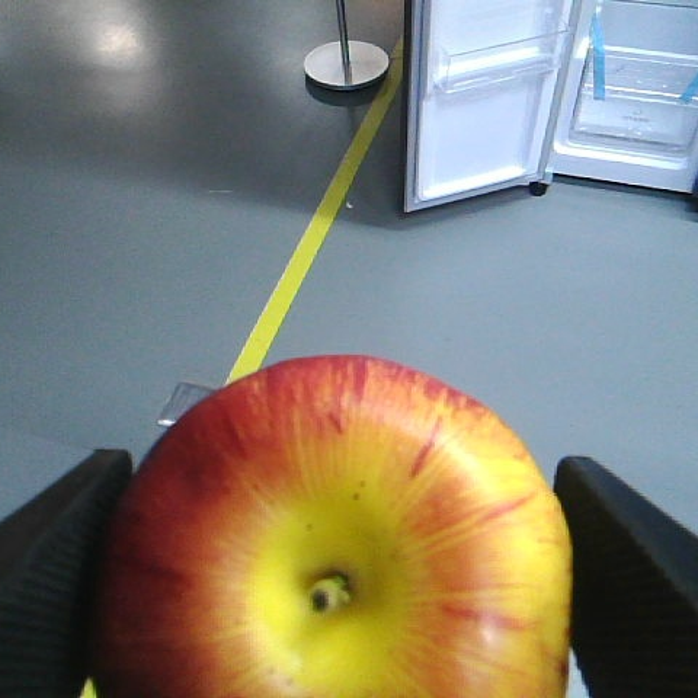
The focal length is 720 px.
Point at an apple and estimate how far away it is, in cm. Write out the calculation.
Pixel: (338, 531)
Edge pixels: (111, 527), (566, 527)
Apparent span = 566 − 111 = 455 px
Real span ≈ 6.5 cm
Depth = focal length × real span ÷ apparent span = 720 × 6.5 ÷ 455 = 10.3 cm
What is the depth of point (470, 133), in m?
1.660
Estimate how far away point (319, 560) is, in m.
0.100
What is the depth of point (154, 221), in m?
1.881
